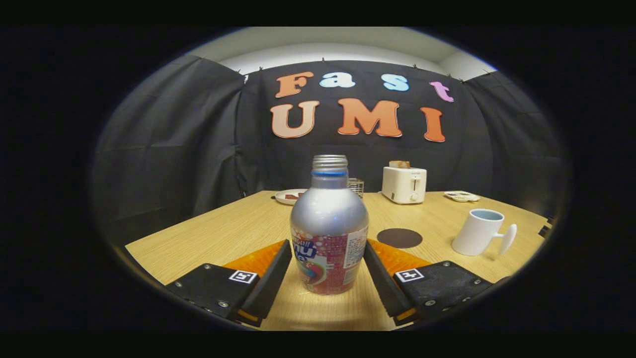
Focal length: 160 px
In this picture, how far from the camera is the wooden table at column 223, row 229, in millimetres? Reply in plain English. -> The depth of the wooden table at column 223, row 229 is 339 millimetres.
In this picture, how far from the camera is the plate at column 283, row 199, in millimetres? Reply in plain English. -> The depth of the plate at column 283, row 199 is 561 millimetres.
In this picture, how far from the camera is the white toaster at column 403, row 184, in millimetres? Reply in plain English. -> The depth of the white toaster at column 403, row 184 is 500 millimetres.
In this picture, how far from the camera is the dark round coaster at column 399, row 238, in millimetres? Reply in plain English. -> The depth of the dark round coaster at column 399, row 238 is 288 millimetres.
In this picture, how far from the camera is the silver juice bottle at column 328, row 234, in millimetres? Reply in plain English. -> The depth of the silver juice bottle at column 328, row 234 is 115 millimetres.
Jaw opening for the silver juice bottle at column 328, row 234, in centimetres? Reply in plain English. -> The breadth of the silver juice bottle at column 328, row 234 is about 6.3 centimetres.
